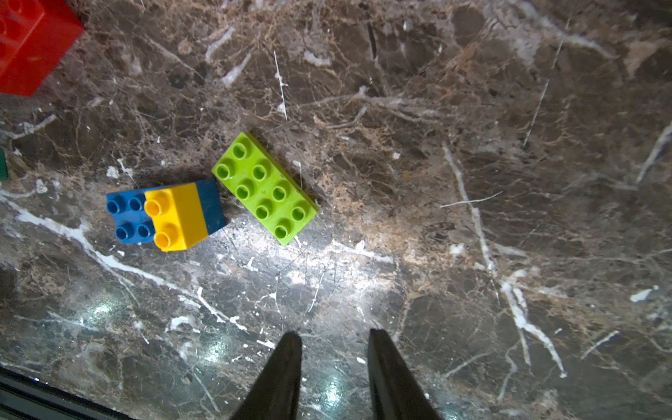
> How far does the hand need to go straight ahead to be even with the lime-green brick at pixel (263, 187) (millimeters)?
about 72 mm
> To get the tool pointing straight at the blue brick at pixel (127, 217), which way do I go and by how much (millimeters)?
133 mm to the left / 17 mm up
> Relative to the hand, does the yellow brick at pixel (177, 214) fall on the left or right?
left
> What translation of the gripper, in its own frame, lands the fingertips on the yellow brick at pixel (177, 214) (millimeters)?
84 mm to the left / 30 mm up / 47 mm forward
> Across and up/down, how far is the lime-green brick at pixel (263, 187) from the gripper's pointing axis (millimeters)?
45 mm to the left / 34 mm up
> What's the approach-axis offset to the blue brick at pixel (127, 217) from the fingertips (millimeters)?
about 67 mm
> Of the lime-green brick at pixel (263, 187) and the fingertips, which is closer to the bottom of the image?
the fingertips
